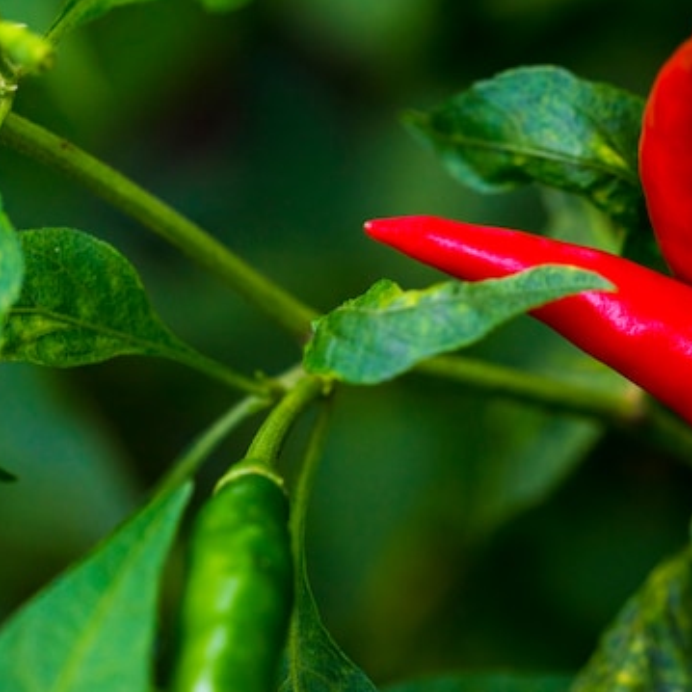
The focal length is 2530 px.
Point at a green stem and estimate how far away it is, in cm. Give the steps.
Position in the image: (160, 220)
Edges: (10, 120), (311, 320)
Size in pixels = √((311 - 10)² + (320 - 120)²) = 361 px
Actual size ≈ 3.3 cm
Depth = focal length × actual size / size in pixels = 2530 × 3.3 / 361 = 23.1 cm
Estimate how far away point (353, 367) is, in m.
0.202
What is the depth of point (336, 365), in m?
0.204
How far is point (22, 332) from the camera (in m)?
0.222
